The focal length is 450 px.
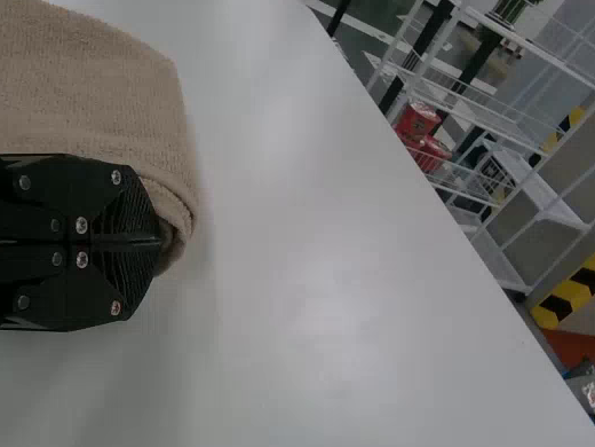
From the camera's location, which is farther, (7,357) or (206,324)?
(206,324)

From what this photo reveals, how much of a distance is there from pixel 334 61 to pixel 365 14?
6.193 meters

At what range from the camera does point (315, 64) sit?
62.5 cm

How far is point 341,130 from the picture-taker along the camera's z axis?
1.606 feet

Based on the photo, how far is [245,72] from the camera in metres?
0.495

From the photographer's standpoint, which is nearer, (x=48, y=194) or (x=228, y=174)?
(x=48, y=194)

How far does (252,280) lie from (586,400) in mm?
1845

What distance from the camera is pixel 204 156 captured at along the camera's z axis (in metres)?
0.336

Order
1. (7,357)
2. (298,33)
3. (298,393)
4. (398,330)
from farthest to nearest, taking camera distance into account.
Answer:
1. (298,33)
2. (398,330)
3. (298,393)
4. (7,357)

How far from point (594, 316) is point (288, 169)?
223.5 centimetres

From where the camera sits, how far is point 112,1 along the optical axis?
0.486m

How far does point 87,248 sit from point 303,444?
125 millimetres

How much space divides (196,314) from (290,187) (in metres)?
0.156

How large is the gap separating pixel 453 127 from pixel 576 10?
1.359 metres

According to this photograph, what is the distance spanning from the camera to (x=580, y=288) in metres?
1.911

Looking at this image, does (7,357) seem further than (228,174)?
No

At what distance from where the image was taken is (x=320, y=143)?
1.444 ft

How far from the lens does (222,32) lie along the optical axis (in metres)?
0.562

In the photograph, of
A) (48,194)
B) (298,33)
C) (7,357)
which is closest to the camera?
(48,194)

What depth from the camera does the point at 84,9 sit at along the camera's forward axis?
44.0 cm

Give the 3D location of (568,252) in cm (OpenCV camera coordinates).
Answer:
(120.1, 13.0, 194.9)

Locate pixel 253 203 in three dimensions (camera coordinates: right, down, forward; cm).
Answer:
(-3.0, -1.4, 31.8)

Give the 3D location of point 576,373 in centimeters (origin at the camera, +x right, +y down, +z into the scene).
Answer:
(108.7, 58.4, 169.2)
